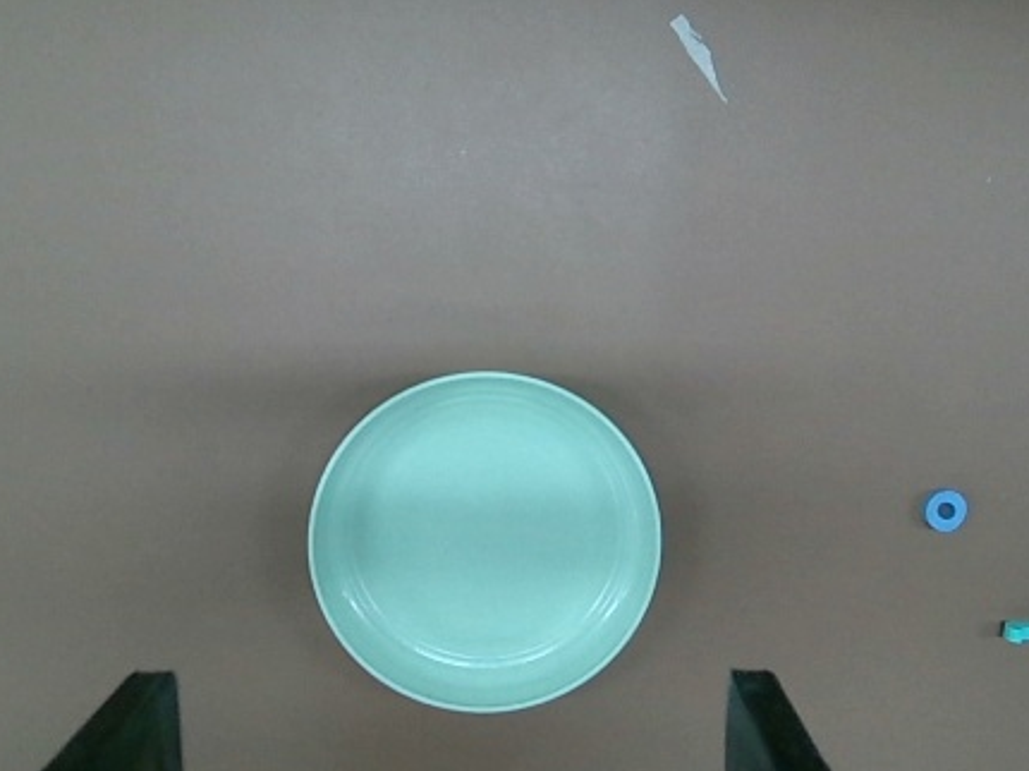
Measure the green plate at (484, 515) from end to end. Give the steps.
Physical size ≈ 19.9 cm
Opposite edges: (309, 542), (659, 542)
Size in pixels = 659 - 309 = 350 px
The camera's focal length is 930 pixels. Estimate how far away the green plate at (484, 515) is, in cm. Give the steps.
Depth = focal length · physical size / size in pixels = 930 · 19.9 / 350 = 52.9 cm
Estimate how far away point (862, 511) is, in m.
0.558
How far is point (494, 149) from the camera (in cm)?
52.7
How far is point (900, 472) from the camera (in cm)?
55.6
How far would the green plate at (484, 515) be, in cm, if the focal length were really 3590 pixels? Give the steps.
Depth = focal length · physical size / size in pixels = 3590 · 19.9 / 350 = 204.1 cm
